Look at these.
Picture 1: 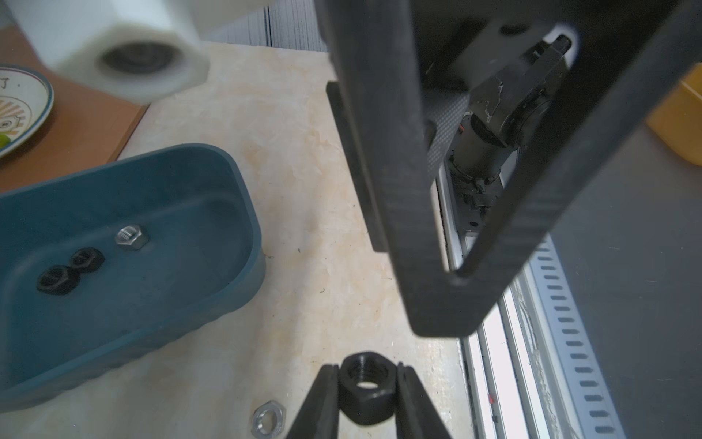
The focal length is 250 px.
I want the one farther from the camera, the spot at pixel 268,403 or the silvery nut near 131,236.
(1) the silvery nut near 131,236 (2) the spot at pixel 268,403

(1)

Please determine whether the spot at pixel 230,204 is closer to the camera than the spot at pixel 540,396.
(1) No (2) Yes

(1)

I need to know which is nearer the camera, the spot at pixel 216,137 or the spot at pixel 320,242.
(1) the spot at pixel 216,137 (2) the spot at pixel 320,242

(2)

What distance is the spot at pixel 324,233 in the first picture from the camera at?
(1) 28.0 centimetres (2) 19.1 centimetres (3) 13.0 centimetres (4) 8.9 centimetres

(1)

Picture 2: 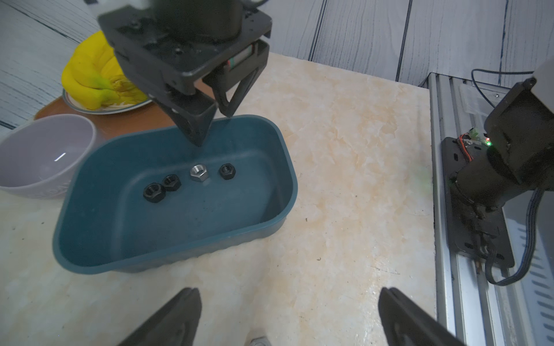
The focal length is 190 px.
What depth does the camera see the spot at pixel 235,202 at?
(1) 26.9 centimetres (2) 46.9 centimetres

(1)

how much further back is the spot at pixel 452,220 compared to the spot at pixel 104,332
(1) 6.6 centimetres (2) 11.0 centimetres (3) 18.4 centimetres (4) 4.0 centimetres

(1)

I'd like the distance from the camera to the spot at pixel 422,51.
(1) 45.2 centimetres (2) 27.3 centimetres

(1)

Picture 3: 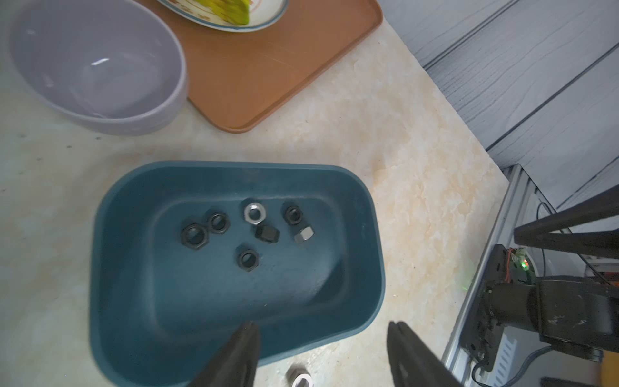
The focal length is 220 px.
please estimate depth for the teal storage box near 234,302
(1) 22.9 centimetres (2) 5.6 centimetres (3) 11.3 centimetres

(1)

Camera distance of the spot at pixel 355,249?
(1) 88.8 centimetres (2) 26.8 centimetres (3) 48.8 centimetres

(2)

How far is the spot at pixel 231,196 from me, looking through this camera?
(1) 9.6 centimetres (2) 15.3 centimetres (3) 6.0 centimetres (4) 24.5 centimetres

(4)

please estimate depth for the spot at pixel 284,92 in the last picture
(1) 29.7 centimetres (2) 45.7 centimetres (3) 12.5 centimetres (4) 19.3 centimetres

(1)

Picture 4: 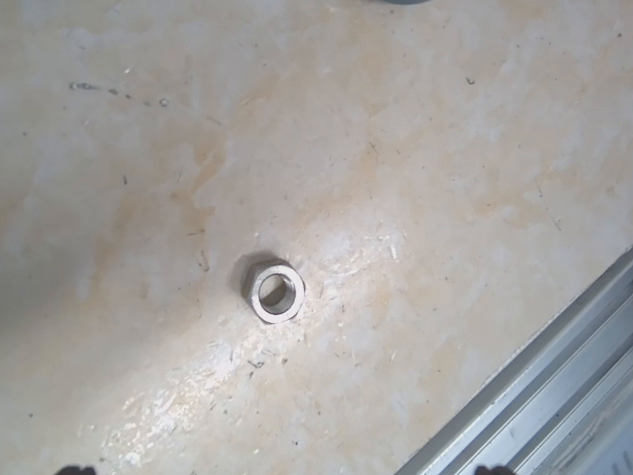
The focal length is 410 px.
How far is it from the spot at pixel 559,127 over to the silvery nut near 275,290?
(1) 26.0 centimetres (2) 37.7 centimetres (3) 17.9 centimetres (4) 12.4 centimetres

(3)

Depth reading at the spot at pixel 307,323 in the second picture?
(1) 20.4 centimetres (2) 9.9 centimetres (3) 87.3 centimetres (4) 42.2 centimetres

(1)

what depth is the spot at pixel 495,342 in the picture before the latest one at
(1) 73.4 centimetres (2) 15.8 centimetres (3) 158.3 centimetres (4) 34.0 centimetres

(4)

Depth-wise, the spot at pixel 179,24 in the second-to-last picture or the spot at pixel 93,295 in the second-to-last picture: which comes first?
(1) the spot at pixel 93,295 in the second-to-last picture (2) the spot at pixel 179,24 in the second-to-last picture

(1)

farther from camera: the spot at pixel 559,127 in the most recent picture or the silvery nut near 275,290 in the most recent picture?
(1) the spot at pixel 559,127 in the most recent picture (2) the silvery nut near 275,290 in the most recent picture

(1)

